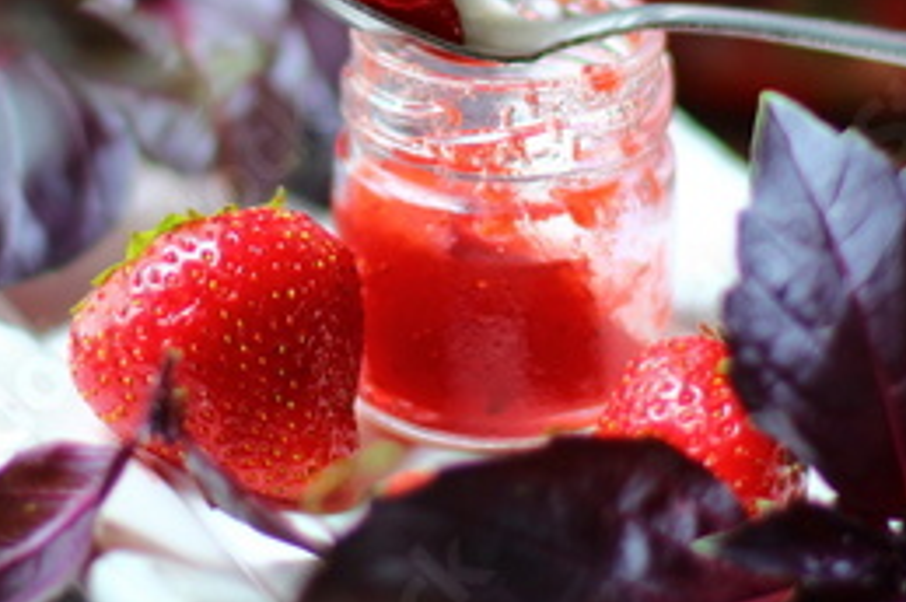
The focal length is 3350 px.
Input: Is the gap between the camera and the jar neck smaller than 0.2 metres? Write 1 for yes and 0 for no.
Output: 0
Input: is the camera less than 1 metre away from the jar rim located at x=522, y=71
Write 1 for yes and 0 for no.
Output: 1
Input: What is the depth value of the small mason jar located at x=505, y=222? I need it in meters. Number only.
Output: 0.434
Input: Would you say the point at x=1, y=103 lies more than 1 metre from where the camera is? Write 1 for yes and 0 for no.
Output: 0
